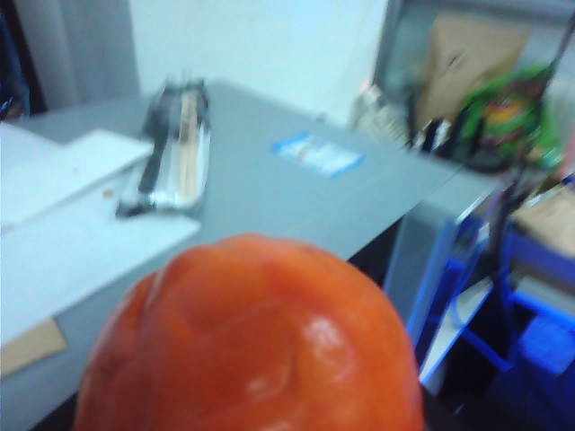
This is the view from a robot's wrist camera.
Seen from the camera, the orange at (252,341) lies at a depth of 6.5cm.
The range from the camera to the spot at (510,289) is 61.3cm.
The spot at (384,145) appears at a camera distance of 35.6cm.
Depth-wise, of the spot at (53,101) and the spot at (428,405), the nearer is the spot at (428,405).
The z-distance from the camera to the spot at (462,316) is 55.7cm.
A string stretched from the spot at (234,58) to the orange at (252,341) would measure 61.9cm.
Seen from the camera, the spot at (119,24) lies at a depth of 50.2cm.
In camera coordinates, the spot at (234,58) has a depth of 62.0cm.
